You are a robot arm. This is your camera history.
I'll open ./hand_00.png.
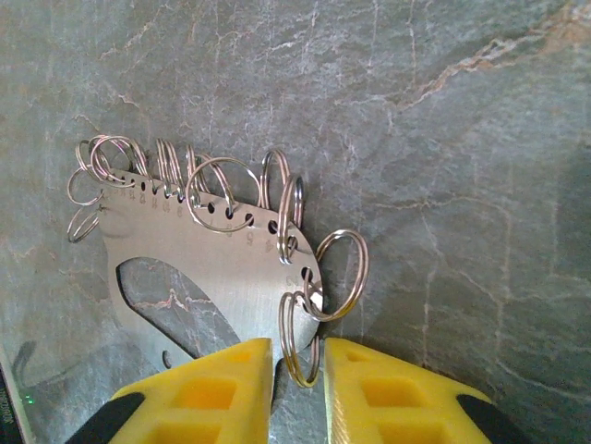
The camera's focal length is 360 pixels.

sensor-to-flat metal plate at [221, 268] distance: 123 mm
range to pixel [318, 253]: 97 mm
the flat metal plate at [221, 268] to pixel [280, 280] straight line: 28 mm
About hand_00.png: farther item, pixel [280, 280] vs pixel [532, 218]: pixel [280, 280]
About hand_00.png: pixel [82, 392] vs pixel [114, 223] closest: pixel [114, 223]
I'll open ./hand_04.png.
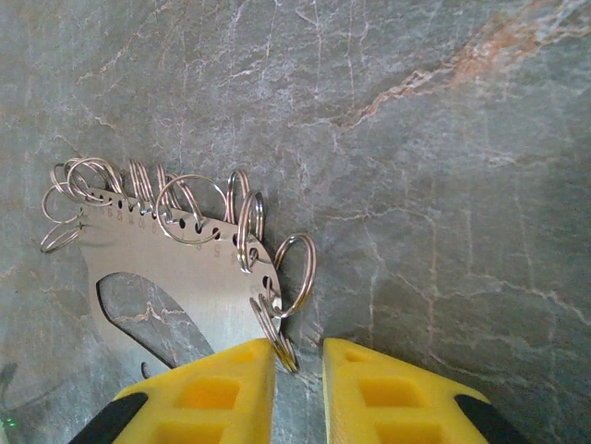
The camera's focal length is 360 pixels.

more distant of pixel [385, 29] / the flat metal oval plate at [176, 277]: the flat metal oval plate at [176, 277]
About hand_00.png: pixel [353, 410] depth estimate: 60 mm
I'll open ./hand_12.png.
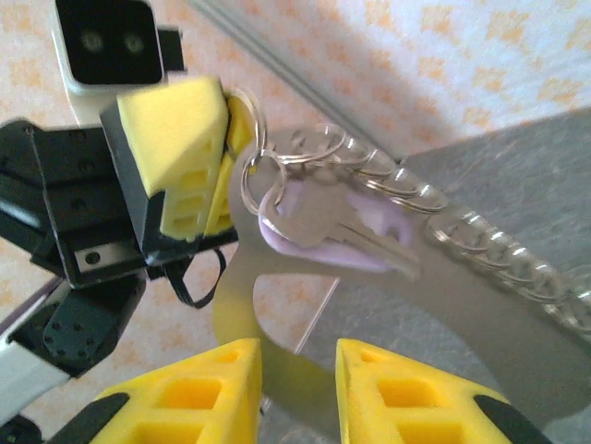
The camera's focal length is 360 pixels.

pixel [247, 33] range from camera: 770 mm
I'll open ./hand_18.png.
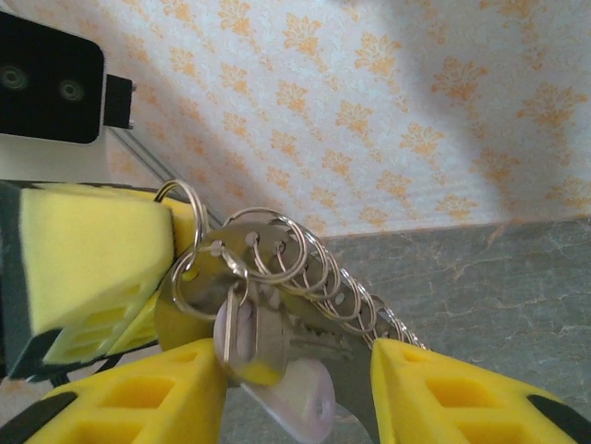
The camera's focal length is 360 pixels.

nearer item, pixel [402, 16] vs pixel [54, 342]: pixel [54, 342]
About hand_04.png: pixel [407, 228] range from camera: 82 mm
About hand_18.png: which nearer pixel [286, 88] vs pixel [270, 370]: pixel [270, 370]
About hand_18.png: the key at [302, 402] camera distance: 93 mm
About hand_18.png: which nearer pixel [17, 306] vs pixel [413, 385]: pixel [413, 385]
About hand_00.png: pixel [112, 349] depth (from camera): 191 mm
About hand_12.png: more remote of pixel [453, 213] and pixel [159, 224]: pixel [159, 224]
